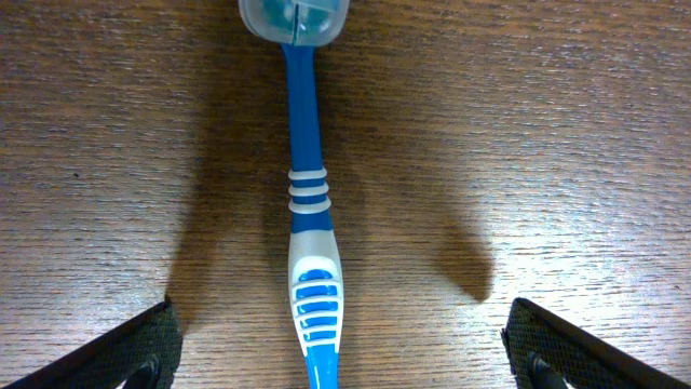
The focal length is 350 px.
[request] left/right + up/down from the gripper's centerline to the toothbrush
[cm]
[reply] Left by 0.7 centimeters, up by 7.2 centimeters
